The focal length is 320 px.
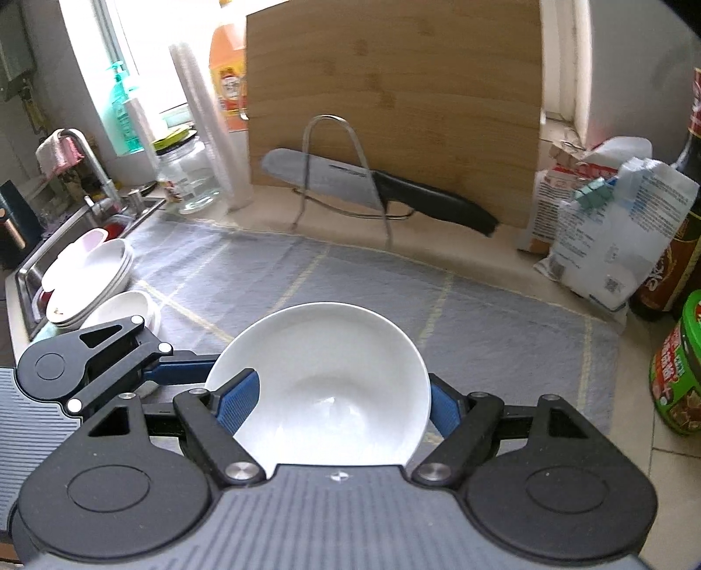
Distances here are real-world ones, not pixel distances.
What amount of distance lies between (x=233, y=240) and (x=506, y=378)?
1.236ft

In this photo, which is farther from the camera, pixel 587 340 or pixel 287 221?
pixel 287 221

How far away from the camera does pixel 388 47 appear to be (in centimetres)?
24.7

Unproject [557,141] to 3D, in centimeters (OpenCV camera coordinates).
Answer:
(21.7, -15.5, 24.3)

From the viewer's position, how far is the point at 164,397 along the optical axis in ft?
0.896

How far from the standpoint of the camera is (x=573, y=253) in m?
0.240

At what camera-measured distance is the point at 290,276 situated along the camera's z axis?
358mm

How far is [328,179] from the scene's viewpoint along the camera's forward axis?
0.349 metres

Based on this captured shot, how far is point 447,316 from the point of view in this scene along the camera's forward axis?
278 millimetres

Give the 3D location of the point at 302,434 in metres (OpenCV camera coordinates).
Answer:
(-0.017, 0.064, 0.143)

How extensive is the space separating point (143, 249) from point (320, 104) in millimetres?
384

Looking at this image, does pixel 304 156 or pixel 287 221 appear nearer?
pixel 304 156

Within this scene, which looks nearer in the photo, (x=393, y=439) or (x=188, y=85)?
(x=393, y=439)

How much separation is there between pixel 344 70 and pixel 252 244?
0.246m

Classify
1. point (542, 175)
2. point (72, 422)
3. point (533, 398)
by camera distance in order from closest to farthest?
1. point (72, 422)
2. point (533, 398)
3. point (542, 175)

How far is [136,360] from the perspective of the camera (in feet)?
0.469

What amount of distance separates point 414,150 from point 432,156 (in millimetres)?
19

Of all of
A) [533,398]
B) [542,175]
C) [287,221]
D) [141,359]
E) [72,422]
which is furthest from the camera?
[287,221]

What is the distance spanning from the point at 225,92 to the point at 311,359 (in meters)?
0.500

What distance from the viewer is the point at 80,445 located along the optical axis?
0.167 ft

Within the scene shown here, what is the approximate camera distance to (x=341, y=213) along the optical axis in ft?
1.392

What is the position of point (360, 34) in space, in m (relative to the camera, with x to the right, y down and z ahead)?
(0.022, -0.269, 0.253)

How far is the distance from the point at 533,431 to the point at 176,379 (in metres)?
0.166
